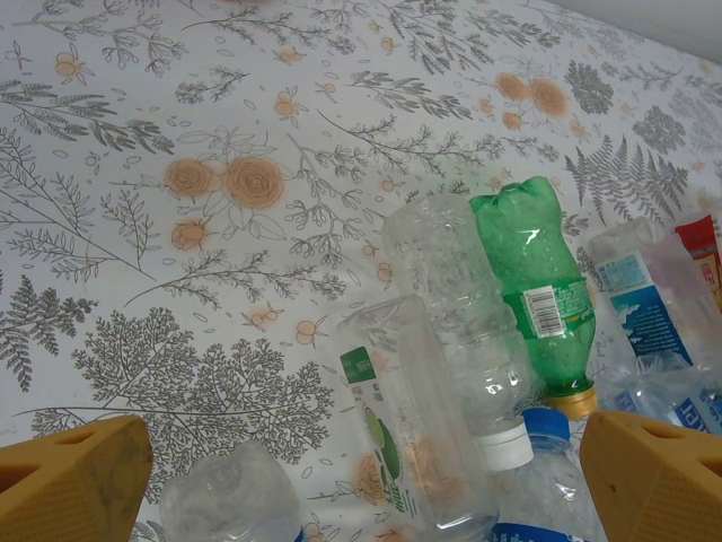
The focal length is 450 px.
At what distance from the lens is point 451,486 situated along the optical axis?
0.22m

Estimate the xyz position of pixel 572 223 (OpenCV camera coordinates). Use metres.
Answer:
(0.184, -0.041, 0.377)

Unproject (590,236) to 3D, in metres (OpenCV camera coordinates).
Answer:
(0.202, -0.030, 0.380)

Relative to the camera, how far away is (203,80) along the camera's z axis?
0.31 m

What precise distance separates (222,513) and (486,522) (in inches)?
5.18

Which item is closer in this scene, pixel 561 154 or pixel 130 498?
pixel 130 498

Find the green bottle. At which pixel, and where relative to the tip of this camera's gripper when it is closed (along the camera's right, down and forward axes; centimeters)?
(540,283), offset (11.4, -2.7, 18.3)

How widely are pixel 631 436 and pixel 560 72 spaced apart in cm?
44.5

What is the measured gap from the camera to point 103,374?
9.38 inches

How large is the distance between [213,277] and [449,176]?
0.641ft

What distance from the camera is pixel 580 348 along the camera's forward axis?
0.929 feet

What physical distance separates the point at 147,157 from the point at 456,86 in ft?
0.84

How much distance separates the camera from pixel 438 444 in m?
0.23

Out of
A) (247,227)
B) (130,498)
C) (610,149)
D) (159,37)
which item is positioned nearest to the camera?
(130,498)

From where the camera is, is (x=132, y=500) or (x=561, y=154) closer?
(x=132, y=500)

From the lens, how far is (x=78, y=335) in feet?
0.79

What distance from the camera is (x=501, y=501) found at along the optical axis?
0.834ft

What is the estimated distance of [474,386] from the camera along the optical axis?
25.0cm
